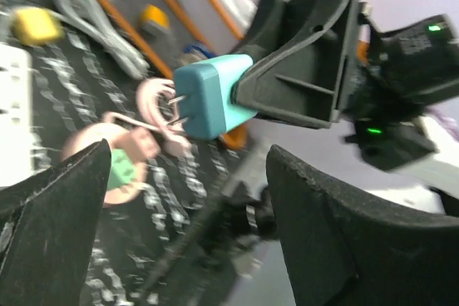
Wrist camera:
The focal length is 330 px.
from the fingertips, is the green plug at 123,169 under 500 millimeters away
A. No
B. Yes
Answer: B
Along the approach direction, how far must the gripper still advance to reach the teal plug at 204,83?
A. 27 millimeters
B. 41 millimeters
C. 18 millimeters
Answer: B
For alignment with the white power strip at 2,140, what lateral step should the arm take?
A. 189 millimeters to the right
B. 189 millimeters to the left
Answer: B
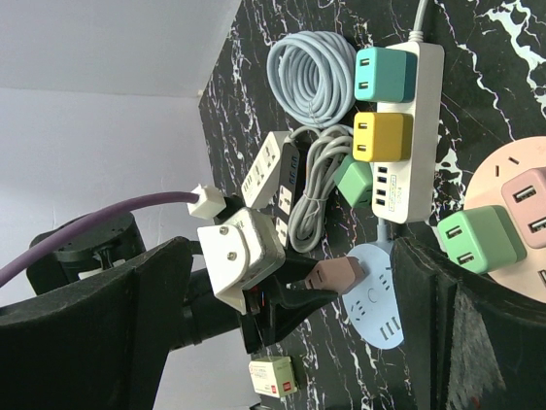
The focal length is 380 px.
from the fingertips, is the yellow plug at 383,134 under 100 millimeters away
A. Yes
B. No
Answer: B
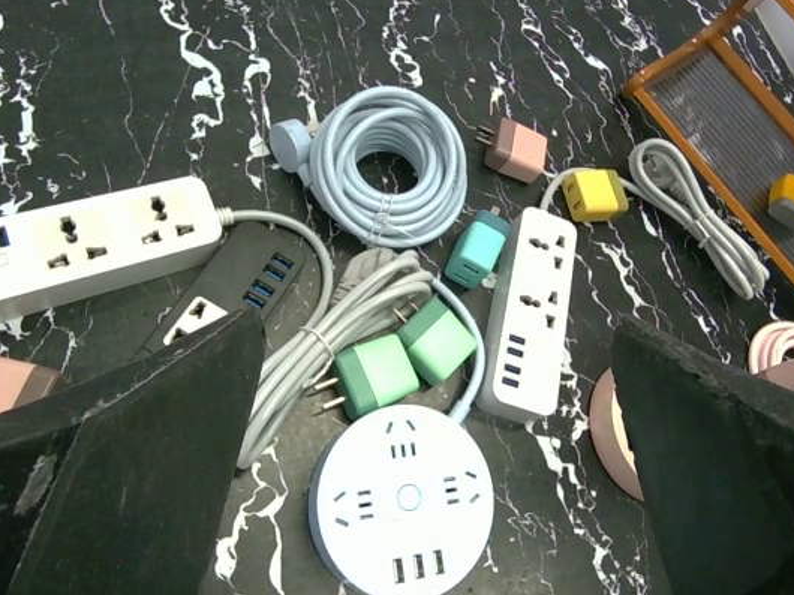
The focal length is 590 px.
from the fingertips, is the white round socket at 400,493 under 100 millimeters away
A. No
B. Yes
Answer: A
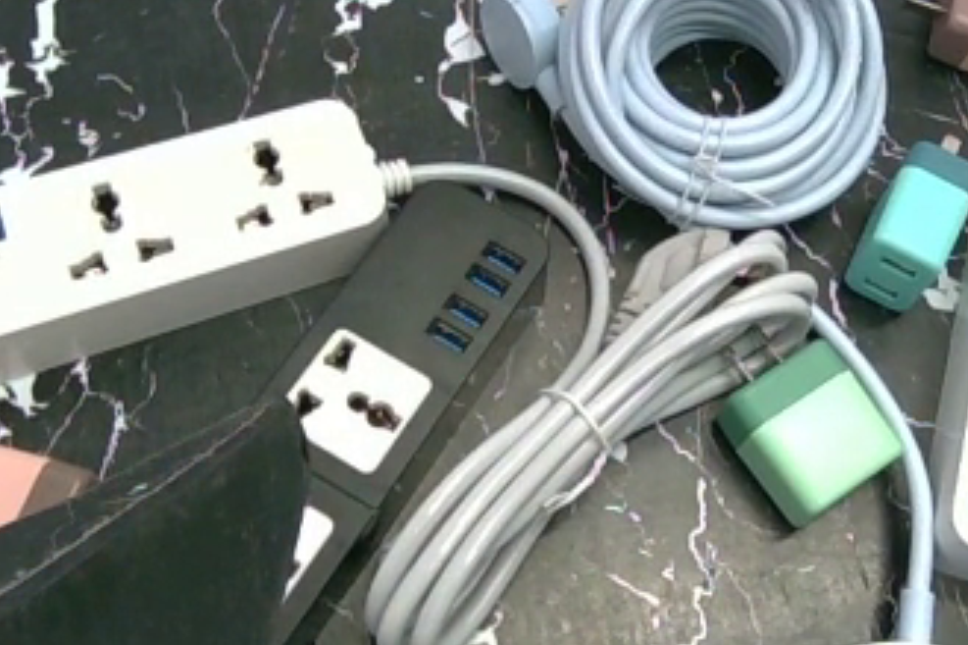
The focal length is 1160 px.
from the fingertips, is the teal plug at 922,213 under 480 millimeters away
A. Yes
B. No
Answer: A
